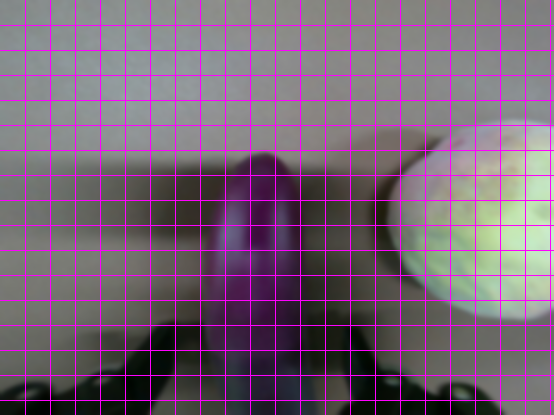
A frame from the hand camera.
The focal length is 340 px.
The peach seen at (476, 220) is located 110 mm from the end effector's fingertips.
